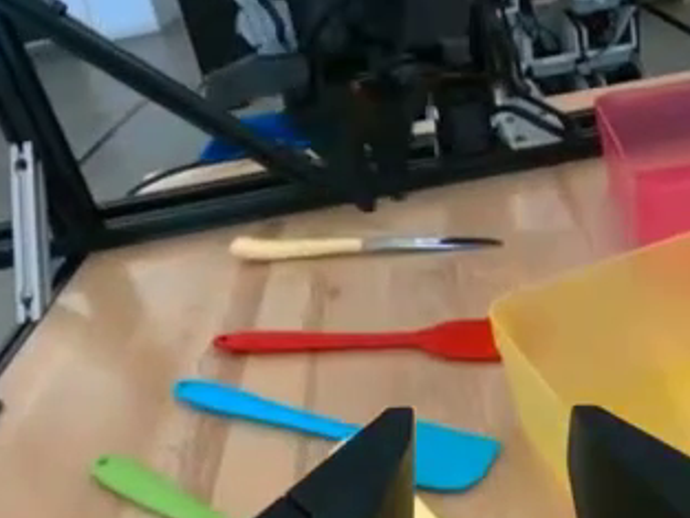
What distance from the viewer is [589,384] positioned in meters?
0.34

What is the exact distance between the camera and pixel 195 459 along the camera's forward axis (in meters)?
0.39

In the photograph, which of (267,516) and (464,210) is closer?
(267,516)

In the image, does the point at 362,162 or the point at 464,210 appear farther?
the point at 464,210

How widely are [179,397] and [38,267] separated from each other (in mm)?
232

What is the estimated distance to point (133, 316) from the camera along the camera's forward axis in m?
0.55

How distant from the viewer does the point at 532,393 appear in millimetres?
296

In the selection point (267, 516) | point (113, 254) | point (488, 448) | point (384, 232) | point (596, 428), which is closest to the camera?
point (267, 516)

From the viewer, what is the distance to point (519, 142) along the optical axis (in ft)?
2.04

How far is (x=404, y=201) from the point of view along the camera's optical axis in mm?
621

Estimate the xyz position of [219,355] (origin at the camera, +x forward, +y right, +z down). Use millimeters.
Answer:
(473, -80, 64)

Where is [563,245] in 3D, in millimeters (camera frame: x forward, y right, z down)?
(495, 155, -9)

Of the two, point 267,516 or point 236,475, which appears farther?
point 236,475

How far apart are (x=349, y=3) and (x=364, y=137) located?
0.08 metres

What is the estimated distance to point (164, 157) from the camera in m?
3.27

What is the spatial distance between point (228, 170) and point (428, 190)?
0.23 m

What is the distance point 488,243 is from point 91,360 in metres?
0.29

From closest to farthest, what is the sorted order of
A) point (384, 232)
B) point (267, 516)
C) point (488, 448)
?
1. point (267, 516)
2. point (488, 448)
3. point (384, 232)

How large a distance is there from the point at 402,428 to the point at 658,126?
0.54 m

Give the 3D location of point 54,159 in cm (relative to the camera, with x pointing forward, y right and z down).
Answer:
(63.7, -24.2, -8.2)

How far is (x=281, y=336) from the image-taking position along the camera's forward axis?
466 mm

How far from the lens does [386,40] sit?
425 millimetres

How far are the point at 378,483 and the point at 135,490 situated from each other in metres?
0.33
